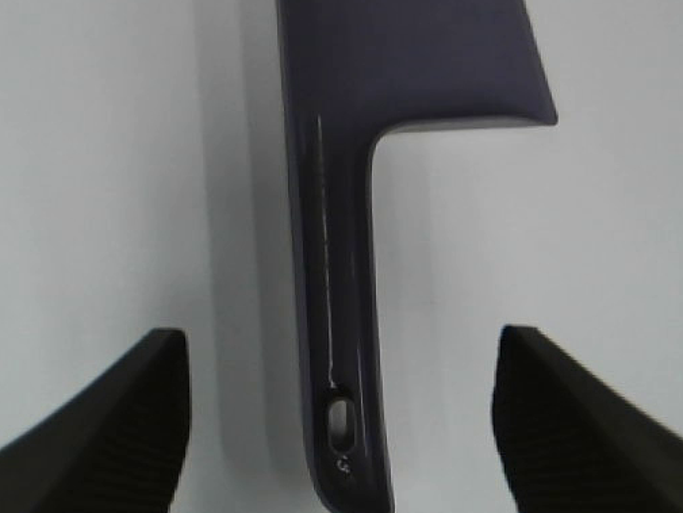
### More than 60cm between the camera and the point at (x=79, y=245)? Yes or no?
No.

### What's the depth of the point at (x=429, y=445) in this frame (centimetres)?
27.7cm.

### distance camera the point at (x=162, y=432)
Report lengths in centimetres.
10.6cm.

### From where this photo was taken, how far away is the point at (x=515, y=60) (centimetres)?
28.3cm.

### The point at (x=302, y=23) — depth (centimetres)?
26.2cm.

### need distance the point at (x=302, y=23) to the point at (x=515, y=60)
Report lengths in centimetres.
9.4cm.

